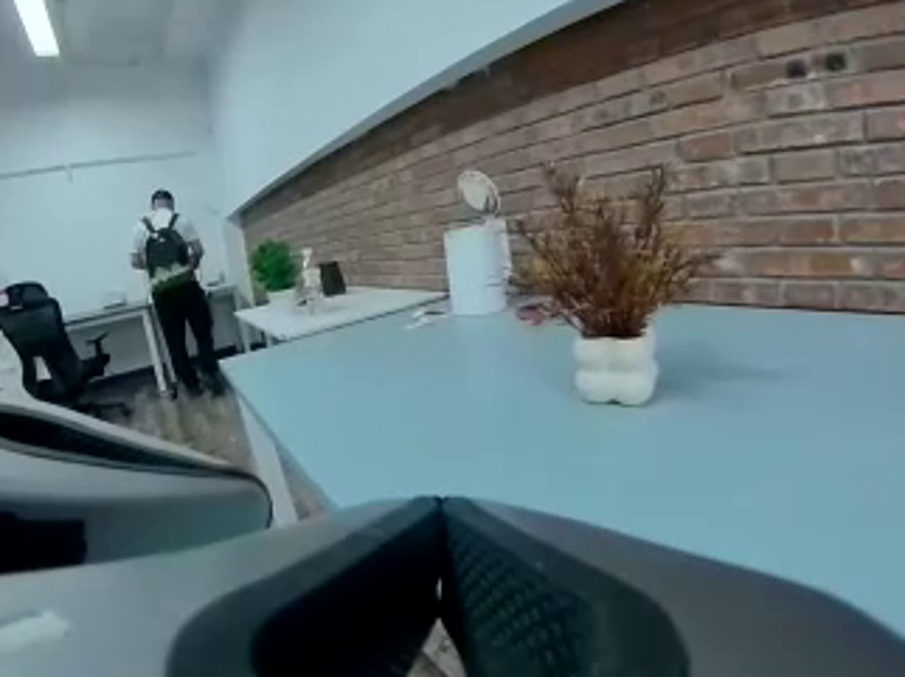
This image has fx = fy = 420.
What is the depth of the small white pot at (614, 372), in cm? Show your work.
True span ≈ 8.9 cm
Opposite edges: (574, 374), (655, 366)
Span in pixels = sqrt((655 - 574)^2 + (374 - 366)^2) = 81 px
Depth = focal length * true span / span in pixels = 420 * 8.9 / 81 = 46.1 cm
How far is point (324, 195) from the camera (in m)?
2.155
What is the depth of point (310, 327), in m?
1.210
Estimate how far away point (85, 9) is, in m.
2.310
